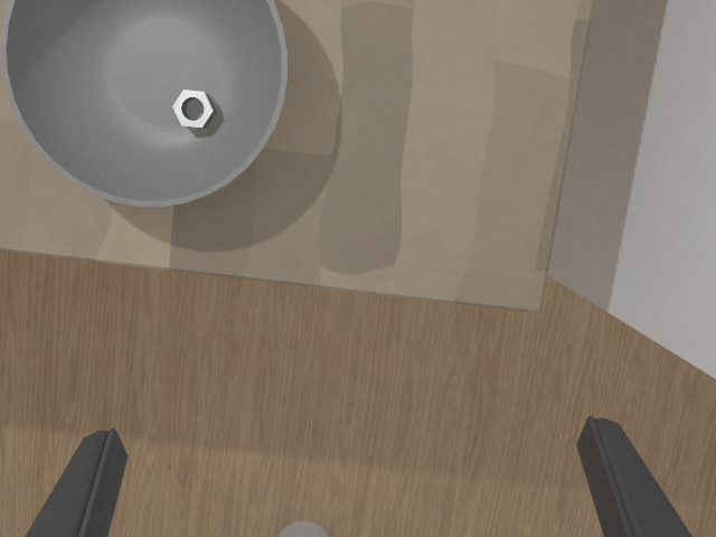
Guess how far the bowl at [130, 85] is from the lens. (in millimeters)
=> 360 mm.
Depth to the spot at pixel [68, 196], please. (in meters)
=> 0.374 m.
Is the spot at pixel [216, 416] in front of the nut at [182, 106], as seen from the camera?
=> Nope.
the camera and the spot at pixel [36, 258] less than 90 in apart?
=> Yep.
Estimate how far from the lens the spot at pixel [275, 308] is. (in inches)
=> 39.4 in.
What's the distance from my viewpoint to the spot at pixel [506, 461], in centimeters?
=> 104.7 cm.
